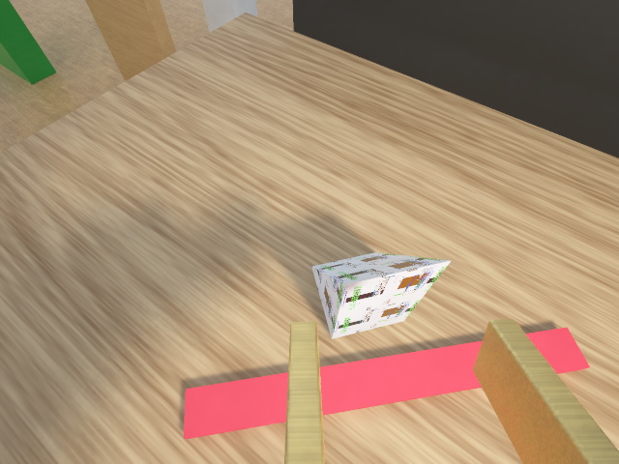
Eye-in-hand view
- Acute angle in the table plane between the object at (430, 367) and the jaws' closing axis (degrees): 8
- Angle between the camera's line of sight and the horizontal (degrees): 57
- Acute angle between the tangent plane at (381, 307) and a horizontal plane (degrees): 90
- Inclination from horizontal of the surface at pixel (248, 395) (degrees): 0
